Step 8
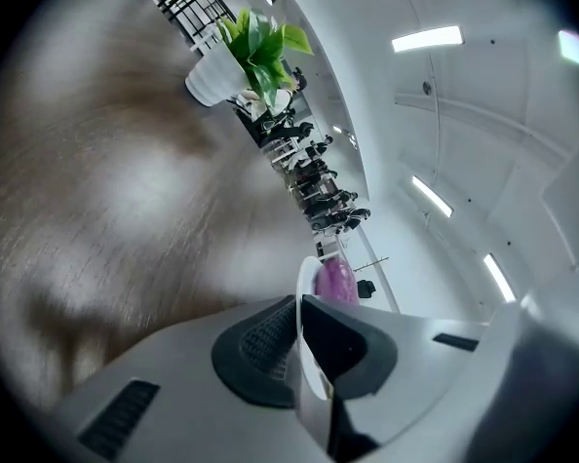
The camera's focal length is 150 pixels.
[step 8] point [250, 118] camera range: 1.39 meters
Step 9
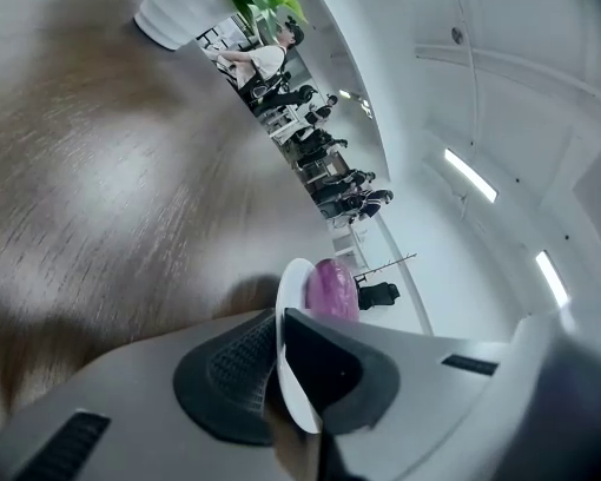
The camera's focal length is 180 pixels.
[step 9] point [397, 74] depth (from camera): 2.42 meters
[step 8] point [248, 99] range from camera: 1.25 meters
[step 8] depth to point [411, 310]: 2.48 meters
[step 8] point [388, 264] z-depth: 3.25 meters
